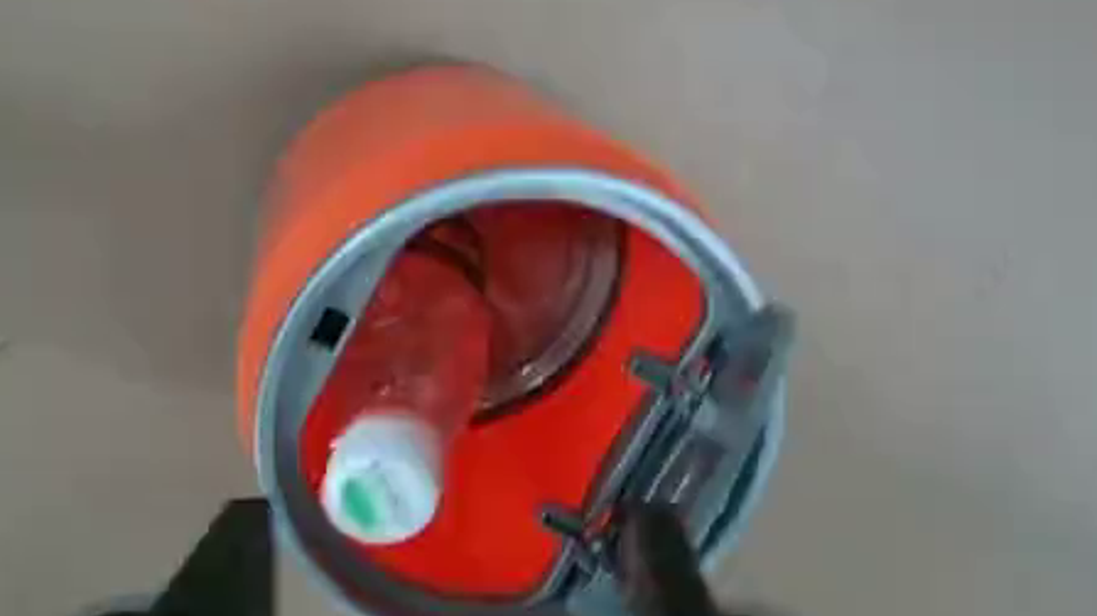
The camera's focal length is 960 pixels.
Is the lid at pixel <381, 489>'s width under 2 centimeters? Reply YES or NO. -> NO
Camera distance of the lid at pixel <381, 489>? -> ~25.4 centimeters
